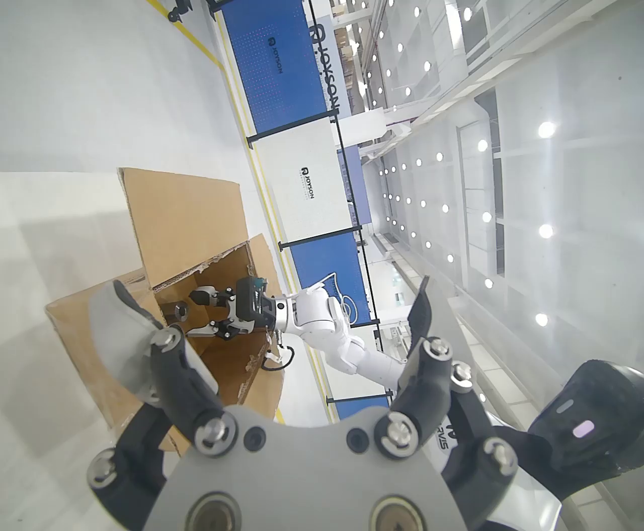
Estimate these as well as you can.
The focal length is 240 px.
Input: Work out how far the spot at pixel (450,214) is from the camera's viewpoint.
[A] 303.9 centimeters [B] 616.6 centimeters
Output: [B]
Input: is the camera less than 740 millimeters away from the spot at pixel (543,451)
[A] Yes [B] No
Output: [A]
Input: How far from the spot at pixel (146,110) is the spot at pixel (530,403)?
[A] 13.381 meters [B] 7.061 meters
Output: [B]
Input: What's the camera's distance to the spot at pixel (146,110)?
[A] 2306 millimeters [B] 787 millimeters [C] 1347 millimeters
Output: [C]
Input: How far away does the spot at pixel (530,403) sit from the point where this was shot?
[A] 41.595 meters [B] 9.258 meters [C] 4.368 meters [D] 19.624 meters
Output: [C]
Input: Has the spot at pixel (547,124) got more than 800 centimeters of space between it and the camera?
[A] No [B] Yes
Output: [A]
